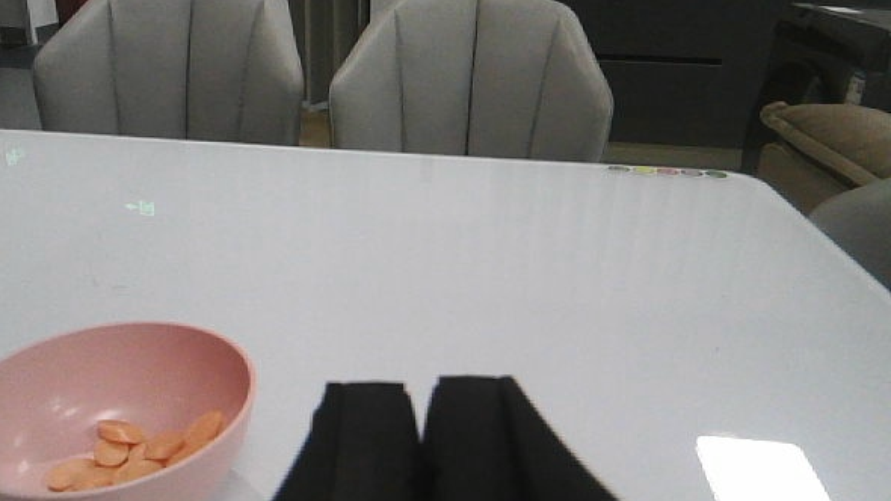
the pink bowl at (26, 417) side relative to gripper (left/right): Left
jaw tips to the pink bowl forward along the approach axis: 7.9 inches
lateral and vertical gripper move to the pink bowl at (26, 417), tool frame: 7.1 inches to the left and 5.3 inches down
